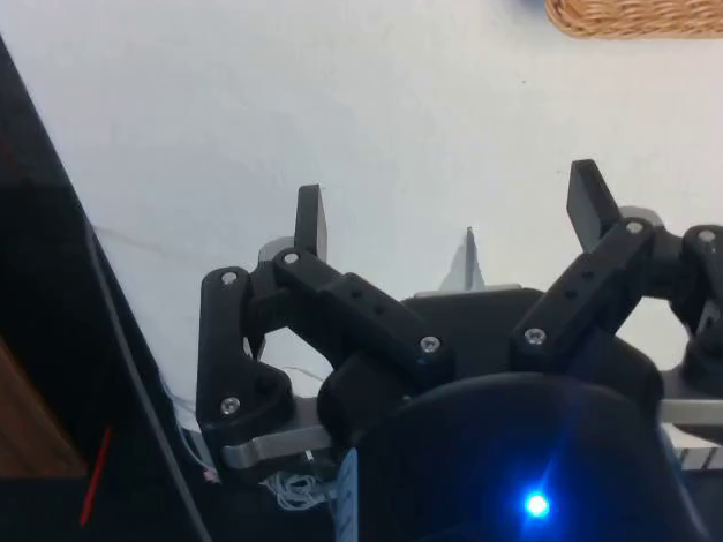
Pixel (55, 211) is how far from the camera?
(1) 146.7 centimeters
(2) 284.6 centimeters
(1)
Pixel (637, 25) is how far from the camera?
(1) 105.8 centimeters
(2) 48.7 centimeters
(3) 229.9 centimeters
(2)
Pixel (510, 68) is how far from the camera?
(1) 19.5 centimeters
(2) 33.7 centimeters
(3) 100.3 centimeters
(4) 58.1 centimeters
(4)
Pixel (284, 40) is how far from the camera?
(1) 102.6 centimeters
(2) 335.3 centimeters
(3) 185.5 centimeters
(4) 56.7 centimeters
(4)
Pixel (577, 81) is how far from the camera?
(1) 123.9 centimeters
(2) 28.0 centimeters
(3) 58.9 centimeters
(3)
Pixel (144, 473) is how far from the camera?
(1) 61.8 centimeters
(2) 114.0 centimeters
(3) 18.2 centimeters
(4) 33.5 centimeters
(2)
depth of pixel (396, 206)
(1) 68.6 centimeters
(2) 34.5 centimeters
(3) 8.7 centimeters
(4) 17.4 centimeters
(1)
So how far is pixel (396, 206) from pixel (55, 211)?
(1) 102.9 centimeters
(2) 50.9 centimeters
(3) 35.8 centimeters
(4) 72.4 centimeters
(1)
